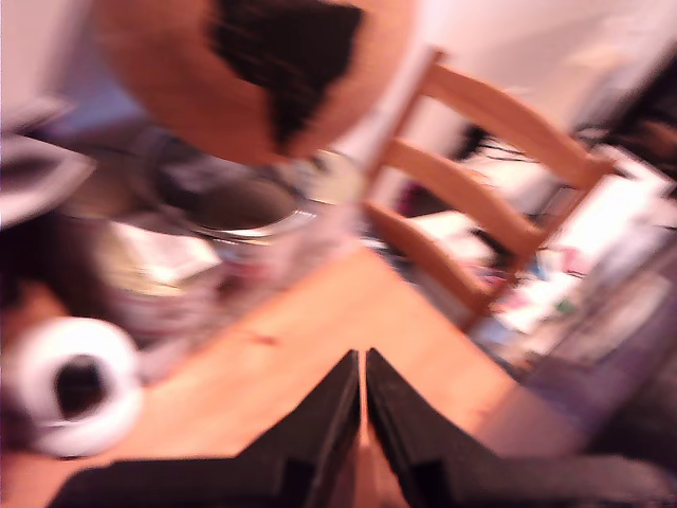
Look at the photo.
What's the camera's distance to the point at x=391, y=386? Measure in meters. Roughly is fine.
0.11 m.
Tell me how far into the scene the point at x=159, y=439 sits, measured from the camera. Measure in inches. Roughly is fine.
17 in.
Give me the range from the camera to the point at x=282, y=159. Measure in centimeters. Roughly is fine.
43 cm.
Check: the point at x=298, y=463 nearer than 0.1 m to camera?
Yep.
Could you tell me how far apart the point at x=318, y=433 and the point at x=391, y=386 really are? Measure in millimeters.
24 mm.
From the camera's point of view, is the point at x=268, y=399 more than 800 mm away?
Nope.
